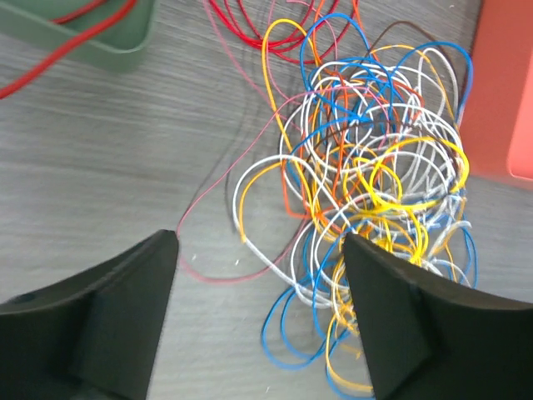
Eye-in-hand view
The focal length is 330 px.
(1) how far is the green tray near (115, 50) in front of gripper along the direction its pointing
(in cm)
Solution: The axial distance from the jaws to the green tray near (115, 50) is 7.0 centimetres.
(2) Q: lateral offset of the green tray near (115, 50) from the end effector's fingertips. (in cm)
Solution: Compared with the fingertips, the green tray near (115, 50) sits off to the side by 6.7 centimetres left.
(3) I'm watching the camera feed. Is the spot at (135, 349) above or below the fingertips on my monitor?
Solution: The spot at (135, 349) appears below the fingertips in the photo.
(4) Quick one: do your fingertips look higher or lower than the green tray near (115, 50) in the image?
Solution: The fingertips are lower in the image.
